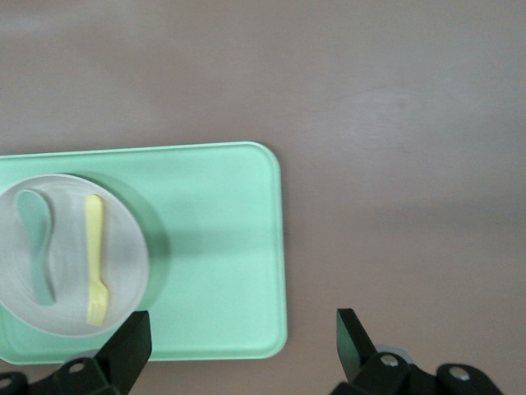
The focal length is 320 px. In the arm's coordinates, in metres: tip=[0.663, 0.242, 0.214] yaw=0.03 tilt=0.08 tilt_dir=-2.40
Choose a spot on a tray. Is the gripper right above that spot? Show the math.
Tray: at (203, 202)
Spot straight below the gripper: (265, 220)
Gap right in the picture ≈ -0.071 m
Gap up in the picture ≈ 0.022 m
Picture right, in the arm's axes = (cos(yaw), sin(yaw)) = (cos(0.03), sin(0.03)) = (1.000, 0.030)
Picture up, in the arm's axes = (-sin(yaw), cos(yaw)) = (-0.030, 1.000)
Move = gap right × picture right + gap up × picture up = -0.071 × (1.000, 0.030) + 0.022 × (-0.030, 1.000) = (-0.072, 0.020) m
New position = tip + move = (0.663, 0.242) + (-0.072, 0.020) = (0.591, 0.262) m
Length of the move = √((-0.072)² + 0.020²) = 0.075 m
Lined up (within 0.02 m)? 0.075 ≥ 0.02, so no
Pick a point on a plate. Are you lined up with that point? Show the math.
Plate: at (125, 251)
Spot straight below the gripper: (265, 220)
Gap right in the picture ≈ -0.168 m
Gap up in the picture ≈ -0.037 m
Picture right, in the arm's axes = (cos(yaw), sin(yaw)) = (cos(0.03), sin(0.03)) = (1.000, 0.030)
Picture up, in the arm's axes = (-sin(yaw), cos(yaw)) = (-0.030, 1.000)
Move = gap right × picture right + gap up × picture up = -0.168 × (1.000, 0.030) + (-0.037) × (-0.030, 1.000) = (-0.167, -0.042) m
New position = tip + move = (0.663, 0.242) + (-0.167, -0.042) = (0.496, 0.200) m
Length of the move = √((-0.167)² + (-0.042)²) = 0.172 m
Lined up (within 0.02 m)? 0.172 ≥ 0.02, so no
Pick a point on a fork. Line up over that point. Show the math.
Fork: at (94, 206)
Spot straight below the gripper: (265, 220)
Gap right in the picture ≈ -0.196 m
Gap up in the picture ≈ 0.020 m
Picture right, in the arm's axes = (cos(yaw), sin(yaw)) = (cos(0.03), sin(0.03)) = (1.000, 0.030)
Picture up, in the arm's axes = (-sin(yaw), cos(yaw)) = (-0.030, 1.000)
Move = gap right × picture right + gap up × picture up = -0.196 × (1.000, 0.030) + 0.020 × (-0.030, 1.000) = (-0.197, 0.014) m
New position = tip + move = (0.663, 0.242) + (-0.197, 0.014) = (0.466, 0.256) m
Length of the move = √((-0.197)² + 0.014²) = 0.197 m
Lined up already (within 0.02 m)? 0.197 ≥ 0.02, so no
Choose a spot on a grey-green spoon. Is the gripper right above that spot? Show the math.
Grey-green spoon: at (34, 209)
Spot straight below the gripper: (265, 220)
Gap right in the picture ≈ -0.274 m
Gap up in the picture ≈ 0.015 m
Picture right, in the arm's axes = (cos(yaw), sin(yaw)) = (cos(0.03), sin(0.03)) = (1.000, 0.030)
Picture up, in the arm's axes = (-sin(yaw), cos(yaw)) = (-0.030, 1.000)
Move = gap right × picture right + gap up × picture up = -0.274 × (1.000, 0.030) + 0.015 × (-0.030, 1.000) = (-0.274, 0.007) m
New position = tip + move = (0.663, 0.242) + (-0.274, 0.007) = (0.389, 0.249) m
Length of the move = √((-0.274)² + 0.007²) = 0.274 m
Lined up (within 0.02 m)? 0.274 ≥ 0.02, so no
